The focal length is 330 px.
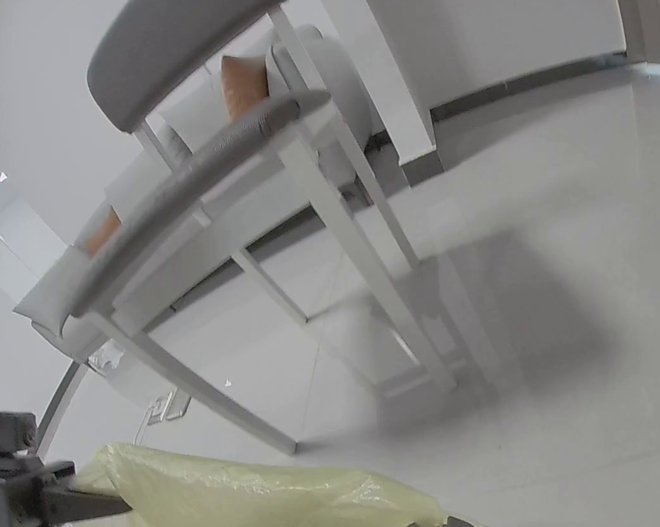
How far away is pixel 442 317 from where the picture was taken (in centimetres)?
60.0

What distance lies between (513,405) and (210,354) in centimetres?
100.3

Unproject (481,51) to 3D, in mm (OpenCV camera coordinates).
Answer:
(648, -1086, 1440)

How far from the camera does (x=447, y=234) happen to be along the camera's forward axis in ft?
2.65

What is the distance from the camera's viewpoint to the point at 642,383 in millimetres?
277

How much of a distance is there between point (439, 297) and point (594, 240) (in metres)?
0.34

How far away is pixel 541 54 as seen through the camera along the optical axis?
53.42 inches

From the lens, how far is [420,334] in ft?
1.32

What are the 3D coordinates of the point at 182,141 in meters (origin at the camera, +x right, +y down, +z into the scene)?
(-0.786, -0.648, 1.771)

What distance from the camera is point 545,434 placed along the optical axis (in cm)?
31.7

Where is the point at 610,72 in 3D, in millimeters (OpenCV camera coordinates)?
(1322, -1128, 1266)

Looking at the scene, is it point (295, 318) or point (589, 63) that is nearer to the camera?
point (295, 318)

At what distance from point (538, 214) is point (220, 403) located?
751 mm

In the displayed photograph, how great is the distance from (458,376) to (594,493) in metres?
0.27

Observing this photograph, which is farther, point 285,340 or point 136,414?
point 136,414

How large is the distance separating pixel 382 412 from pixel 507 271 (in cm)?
36.5

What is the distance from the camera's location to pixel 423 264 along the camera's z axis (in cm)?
77.1

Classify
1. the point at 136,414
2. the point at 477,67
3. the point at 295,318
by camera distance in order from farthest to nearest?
the point at 477,67
the point at 136,414
the point at 295,318

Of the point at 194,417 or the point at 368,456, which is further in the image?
the point at 194,417

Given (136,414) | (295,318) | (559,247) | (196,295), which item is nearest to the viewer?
(559,247)

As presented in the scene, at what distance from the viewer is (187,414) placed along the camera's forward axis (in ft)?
3.08

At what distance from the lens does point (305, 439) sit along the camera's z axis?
576 millimetres

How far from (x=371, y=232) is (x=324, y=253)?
0.598 feet
